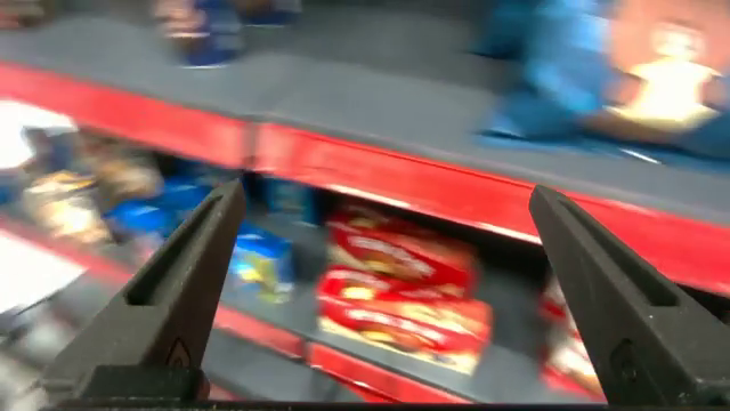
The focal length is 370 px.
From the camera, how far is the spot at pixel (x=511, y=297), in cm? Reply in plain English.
Seen from the camera, the spot at pixel (x=511, y=297) lies at a depth of 64.3 centimeters.

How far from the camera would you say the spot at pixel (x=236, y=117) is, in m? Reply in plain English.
Relative to the camera, the spot at pixel (x=236, y=117) sits at a depth of 0.319 meters.

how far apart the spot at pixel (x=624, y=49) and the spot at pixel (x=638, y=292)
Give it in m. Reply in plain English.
The straight-line distance between the spot at pixel (x=624, y=49) and the spot at pixel (x=638, y=292) is 0.233 meters.

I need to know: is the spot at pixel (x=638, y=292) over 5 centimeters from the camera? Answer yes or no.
yes

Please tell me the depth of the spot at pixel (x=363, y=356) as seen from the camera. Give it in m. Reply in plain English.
Seen from the camera, the spot at pixel (x=363, y=356) lies at a depth of 0.575 meters.

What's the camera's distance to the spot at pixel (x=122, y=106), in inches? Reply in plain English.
The z-distance from the camera to the spot at pixel (x=122, y=106) is 14.0 inches.

